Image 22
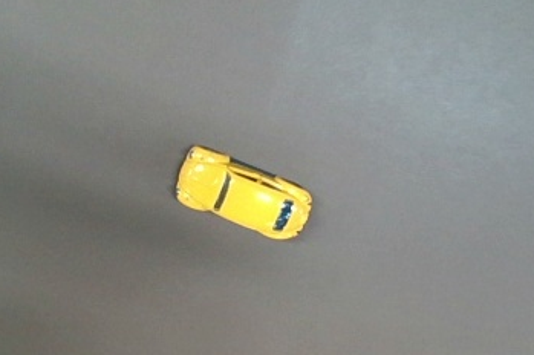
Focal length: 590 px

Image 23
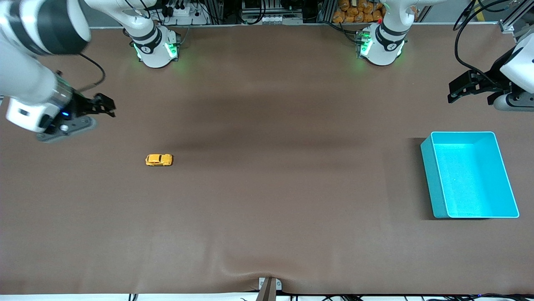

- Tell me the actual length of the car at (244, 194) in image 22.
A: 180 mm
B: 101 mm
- B
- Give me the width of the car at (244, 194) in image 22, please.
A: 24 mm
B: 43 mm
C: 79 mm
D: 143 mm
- B
